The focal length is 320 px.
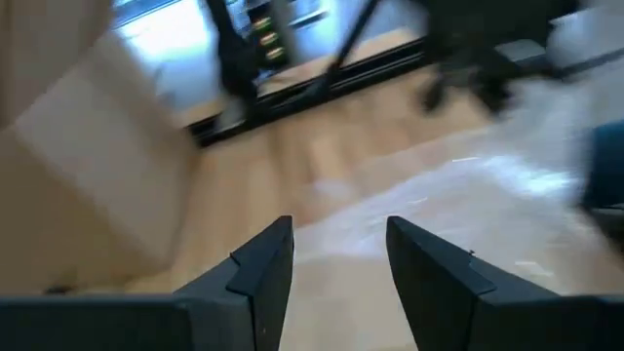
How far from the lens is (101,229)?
0.38m

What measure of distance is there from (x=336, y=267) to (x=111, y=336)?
0.37 m

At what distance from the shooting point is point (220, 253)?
0.46m

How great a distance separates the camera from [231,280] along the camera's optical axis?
0.06 m

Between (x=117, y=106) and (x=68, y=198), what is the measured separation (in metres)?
0.12

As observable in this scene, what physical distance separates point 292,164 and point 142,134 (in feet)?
0.75

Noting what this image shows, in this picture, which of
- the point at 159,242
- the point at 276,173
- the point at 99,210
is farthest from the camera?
the point at 276,173

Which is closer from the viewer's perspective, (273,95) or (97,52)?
(97,52)

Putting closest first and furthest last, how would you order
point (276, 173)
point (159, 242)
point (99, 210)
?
1. point (99, 210)
2. point (159, 242)
3. point (276, 173)

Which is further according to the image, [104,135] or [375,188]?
[375,188]

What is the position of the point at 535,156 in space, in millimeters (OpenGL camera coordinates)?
(284, 28, -402)

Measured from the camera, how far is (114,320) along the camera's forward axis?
0.03 meters

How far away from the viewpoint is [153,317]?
3.4cm

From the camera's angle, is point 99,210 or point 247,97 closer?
point 99,210

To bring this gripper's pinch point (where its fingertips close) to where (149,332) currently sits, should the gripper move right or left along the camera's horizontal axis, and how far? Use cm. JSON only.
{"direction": "left", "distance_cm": 2.9}

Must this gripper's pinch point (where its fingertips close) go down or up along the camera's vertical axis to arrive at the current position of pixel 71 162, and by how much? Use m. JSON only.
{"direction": "up", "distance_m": 0.035}

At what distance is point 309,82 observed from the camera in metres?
0.62

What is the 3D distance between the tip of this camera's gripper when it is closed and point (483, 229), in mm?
316

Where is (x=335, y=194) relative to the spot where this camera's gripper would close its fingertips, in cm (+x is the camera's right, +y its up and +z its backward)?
(2.1, -0.5, -35.8)

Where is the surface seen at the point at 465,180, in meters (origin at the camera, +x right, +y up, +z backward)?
(0.197, -0.003, -0.411)

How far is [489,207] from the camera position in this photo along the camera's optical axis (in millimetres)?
378

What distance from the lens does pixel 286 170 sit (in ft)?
1.77

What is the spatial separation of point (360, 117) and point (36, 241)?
0.50 meters

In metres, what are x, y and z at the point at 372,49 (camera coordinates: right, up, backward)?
(0.121, 0.268, -0.653)

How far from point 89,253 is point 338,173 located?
0.36 m

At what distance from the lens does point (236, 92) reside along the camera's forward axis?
0.60 meters
